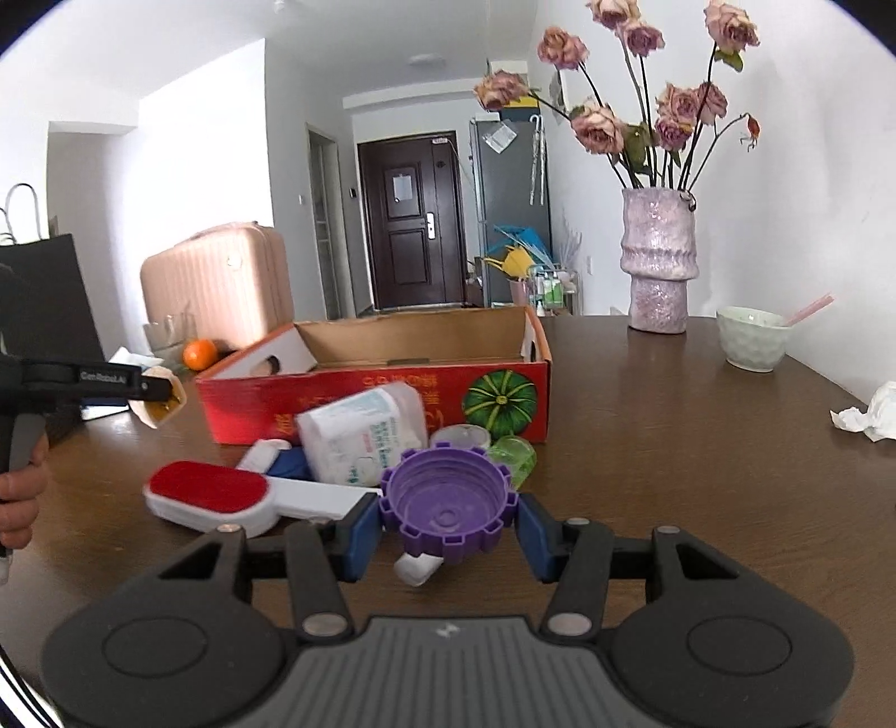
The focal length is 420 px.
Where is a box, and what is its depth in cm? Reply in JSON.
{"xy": [336, 385], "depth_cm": 33.9}
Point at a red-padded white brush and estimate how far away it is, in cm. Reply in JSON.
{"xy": [219, 493], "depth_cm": 24.8}
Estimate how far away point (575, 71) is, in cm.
144.4
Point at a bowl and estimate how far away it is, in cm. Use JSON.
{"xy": [754, 336], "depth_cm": 41.1}
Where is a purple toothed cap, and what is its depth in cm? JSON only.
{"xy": [448, 504], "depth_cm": 13.7}
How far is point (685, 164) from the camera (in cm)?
48.4
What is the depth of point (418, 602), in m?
0.197
